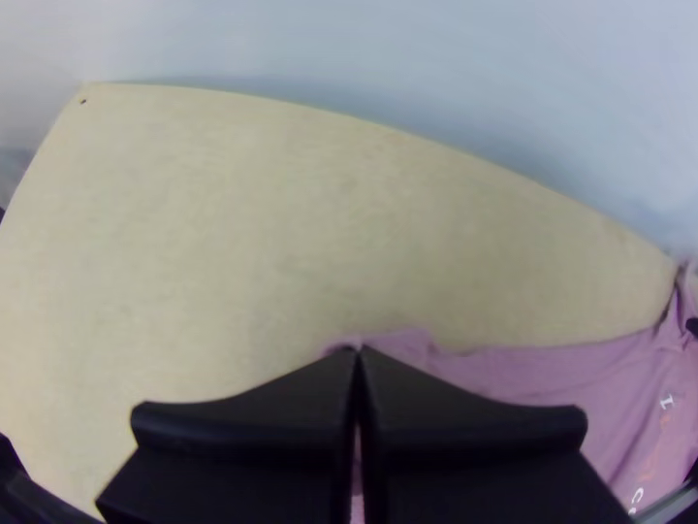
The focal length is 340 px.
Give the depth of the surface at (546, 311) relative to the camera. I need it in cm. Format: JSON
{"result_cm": 22.8}
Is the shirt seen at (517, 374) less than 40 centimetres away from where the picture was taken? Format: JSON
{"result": true}
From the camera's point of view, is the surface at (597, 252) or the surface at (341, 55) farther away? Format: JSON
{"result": "surface at (597, 252)"}
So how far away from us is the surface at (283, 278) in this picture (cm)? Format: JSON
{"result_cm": 20.5}
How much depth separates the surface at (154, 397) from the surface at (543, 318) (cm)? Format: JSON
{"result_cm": 6.0}
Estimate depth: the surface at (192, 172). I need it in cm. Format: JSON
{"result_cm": 21.9}
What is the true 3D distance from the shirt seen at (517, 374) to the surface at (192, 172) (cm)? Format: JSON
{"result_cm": 27.5}
